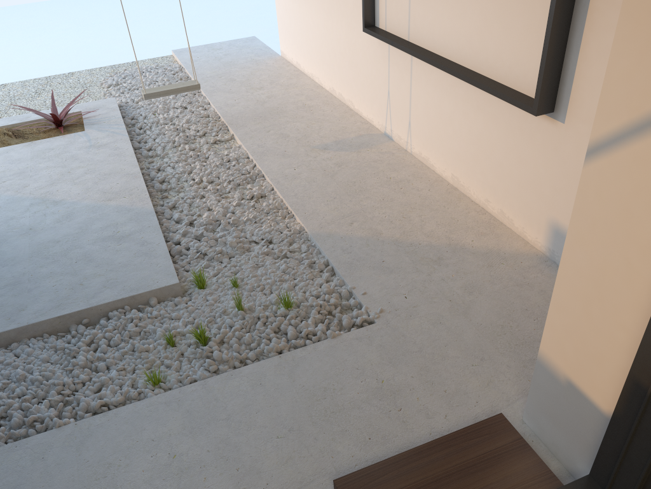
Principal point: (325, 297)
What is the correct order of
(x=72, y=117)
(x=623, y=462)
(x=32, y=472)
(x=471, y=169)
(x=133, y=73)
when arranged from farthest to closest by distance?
(x=133, y=73) > (x=72, y=117) > (x=471, y=169) > (x=32, y=472) > (x=623, y=462)

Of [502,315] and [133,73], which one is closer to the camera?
[502,315]

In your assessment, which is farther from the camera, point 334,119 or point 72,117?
point 72,117

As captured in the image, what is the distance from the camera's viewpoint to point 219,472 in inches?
84.2

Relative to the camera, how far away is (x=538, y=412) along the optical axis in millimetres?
2122

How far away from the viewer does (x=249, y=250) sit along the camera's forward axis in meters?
3.39

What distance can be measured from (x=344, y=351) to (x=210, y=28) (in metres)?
9.85

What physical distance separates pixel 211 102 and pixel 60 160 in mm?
1605

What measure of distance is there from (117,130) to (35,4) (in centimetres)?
1187

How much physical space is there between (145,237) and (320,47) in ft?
9.61

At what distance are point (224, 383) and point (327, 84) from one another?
380 centimetres

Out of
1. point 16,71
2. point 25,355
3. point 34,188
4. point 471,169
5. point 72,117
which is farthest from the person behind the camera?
point 16,71

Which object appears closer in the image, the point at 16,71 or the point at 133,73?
the point at 133,73

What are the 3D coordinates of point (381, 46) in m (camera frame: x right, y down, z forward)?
(0.42, -1.86, 4.16)

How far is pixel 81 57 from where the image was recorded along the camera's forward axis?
959 centimetres

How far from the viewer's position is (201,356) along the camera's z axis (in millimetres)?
2667

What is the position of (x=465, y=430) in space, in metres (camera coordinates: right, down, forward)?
(0.52, 0.49, 2.10)

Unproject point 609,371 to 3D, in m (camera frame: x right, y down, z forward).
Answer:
(0.86, 0.22, 1.70)

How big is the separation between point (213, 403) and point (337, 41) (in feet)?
12.1

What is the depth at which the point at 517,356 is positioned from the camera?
2515 millimetres

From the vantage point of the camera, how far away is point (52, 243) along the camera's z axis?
135 inches

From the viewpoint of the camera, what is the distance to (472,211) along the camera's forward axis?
3.51 metres

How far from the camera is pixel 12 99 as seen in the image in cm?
600
